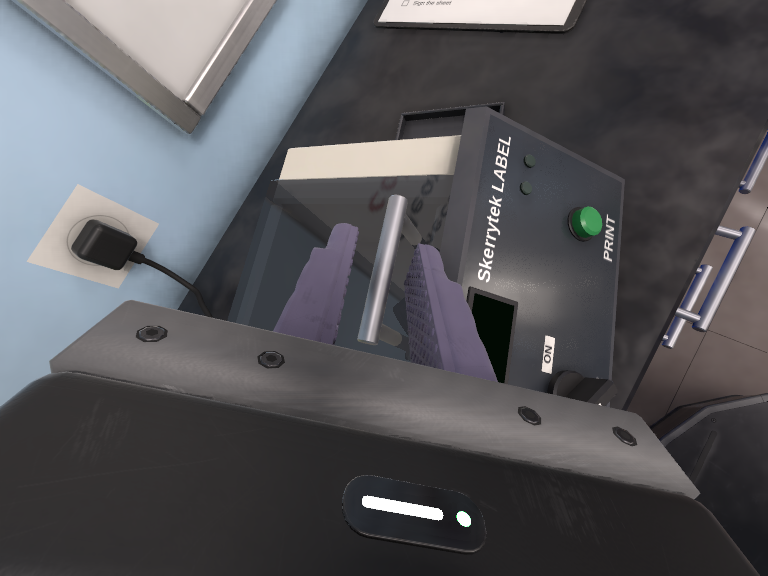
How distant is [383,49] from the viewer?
1.412 feet

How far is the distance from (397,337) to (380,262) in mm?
44

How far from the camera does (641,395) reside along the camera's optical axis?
3.383 ft

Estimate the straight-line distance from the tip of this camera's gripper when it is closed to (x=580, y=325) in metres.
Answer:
0.127

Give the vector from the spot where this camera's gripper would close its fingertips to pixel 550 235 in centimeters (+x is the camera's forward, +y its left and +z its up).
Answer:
(3.7, -9.9, 1.6)

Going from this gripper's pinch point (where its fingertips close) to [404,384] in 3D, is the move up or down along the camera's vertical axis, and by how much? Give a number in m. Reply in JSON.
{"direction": "down", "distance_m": 0.034}

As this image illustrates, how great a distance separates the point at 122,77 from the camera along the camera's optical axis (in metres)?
0.305

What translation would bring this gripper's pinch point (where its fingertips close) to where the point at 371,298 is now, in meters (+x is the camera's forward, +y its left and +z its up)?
(-0.007, 0.005, -0.020)

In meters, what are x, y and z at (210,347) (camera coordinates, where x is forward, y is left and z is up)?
(0.066, 0.031, -0.010)

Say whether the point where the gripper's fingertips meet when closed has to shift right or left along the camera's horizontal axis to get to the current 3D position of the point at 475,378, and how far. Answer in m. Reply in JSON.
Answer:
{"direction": "right", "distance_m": 0.020}

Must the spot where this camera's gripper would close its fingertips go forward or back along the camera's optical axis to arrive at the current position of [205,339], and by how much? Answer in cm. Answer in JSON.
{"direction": "back", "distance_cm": 11.7}

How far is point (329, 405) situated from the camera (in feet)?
0.203

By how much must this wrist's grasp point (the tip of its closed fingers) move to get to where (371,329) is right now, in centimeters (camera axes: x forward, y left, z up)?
(-1.1, 0.5, -3.4)

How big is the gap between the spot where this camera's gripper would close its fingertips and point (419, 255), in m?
0.023

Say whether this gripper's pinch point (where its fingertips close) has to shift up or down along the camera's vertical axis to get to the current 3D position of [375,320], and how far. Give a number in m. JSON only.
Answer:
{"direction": "down", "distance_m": 0.030}

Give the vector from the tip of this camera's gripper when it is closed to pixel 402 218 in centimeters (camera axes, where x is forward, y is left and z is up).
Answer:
(0.4, -1.0, 2.0)

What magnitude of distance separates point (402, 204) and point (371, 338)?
69 mm

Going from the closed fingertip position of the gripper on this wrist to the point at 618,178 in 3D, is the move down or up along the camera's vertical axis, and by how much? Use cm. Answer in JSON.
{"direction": "up", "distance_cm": 5.8}

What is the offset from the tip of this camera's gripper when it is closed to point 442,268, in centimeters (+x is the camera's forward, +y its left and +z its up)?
(-2.3, -2.6, -0.7)
